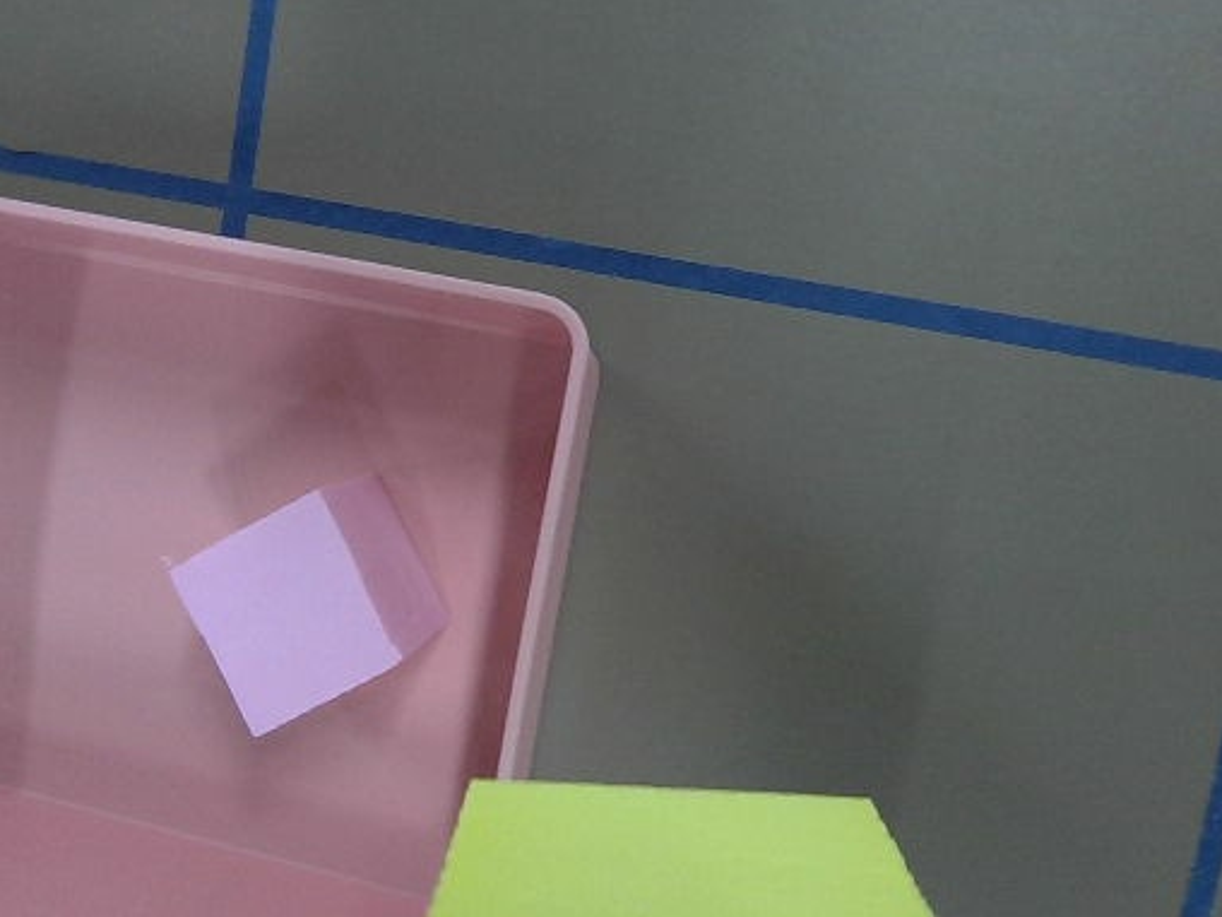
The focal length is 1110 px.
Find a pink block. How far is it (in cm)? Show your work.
Position in the image: (311, 600)
Edge pixels: (212, 652), (413, 548)
Size in pixels = sqrt((413 - 212)^2 + (652 - 548)^2) = 226 px
Real size ≈ 8.0 cm
Distance = focal length * real size / size in pixels = 1110 * 8.0 / 226 = 39.3 cm
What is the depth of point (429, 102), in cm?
41.7
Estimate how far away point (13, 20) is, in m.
0.442
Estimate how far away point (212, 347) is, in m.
0.434
